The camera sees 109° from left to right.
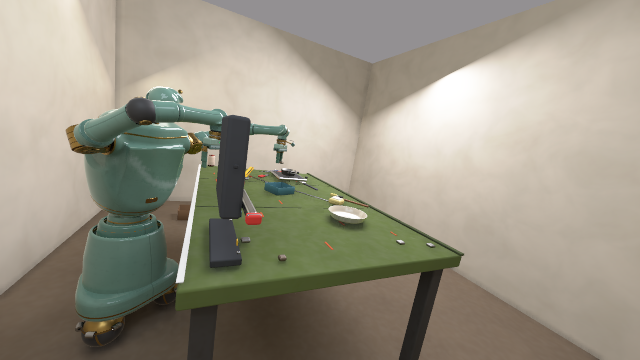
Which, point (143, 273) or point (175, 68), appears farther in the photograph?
point (175, 68)

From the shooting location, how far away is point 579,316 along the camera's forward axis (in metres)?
1.691

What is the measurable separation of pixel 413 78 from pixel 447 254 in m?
2.867

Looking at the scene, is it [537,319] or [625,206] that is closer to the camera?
[625,206]

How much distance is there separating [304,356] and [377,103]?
3.596m

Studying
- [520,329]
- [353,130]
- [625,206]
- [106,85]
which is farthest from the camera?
[353,130]

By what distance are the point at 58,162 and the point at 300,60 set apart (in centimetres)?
297.7

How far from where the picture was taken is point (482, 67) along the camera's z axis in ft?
7.925

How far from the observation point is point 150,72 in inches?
111.11

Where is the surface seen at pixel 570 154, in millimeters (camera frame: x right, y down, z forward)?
(1930, -196, 1790)

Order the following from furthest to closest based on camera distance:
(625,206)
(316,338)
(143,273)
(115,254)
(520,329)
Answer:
(520,329) → (625,206) → (316,338) → (143,273) → (115,254)

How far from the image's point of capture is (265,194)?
157.4 centimetres

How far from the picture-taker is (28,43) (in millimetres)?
1397

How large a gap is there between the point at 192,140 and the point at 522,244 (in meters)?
2.691

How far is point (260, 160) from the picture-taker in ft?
11.892

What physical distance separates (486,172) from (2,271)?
12.026 feet

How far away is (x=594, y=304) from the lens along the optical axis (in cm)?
163.2

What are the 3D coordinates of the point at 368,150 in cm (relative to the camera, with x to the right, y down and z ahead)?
(83.6, -50.9, 400.8)

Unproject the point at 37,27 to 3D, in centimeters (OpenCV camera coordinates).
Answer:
(-177.3, -95.7, 145.9)

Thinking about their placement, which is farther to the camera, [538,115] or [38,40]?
[538,115]

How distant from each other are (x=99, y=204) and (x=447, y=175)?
9.740 ft

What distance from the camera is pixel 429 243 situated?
1136 mm

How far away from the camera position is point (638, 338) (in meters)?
1.462
